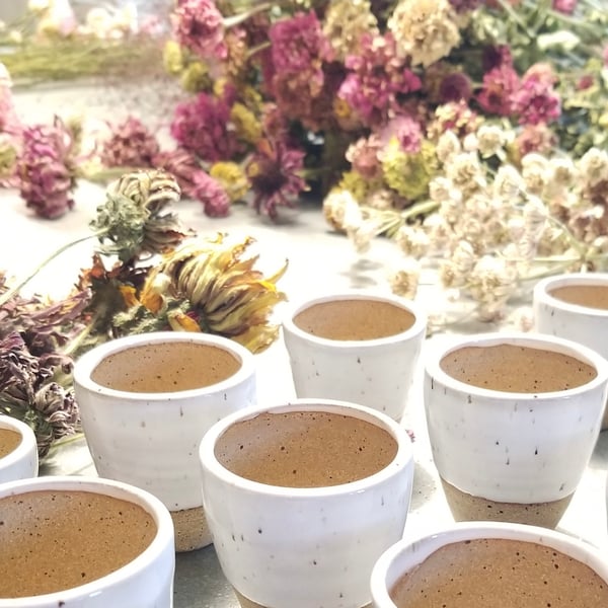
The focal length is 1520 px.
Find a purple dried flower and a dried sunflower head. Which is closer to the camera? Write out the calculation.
Purple dried flower: pixel (48, 169), depth ≈ 115.0 cm
Dried sunflower head: pixel (208, 295), depth ≈ 74.6 cm
Compare the depths: 74.6 < 115.0
Closer to the camera: dried sunflower head
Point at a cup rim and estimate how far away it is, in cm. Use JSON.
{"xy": [310, 406], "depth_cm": 63.3}
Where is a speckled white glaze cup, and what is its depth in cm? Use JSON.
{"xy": [161, 425], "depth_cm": 63.1}
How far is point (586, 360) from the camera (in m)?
0.67
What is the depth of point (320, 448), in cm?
62.6
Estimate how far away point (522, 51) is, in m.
1.20
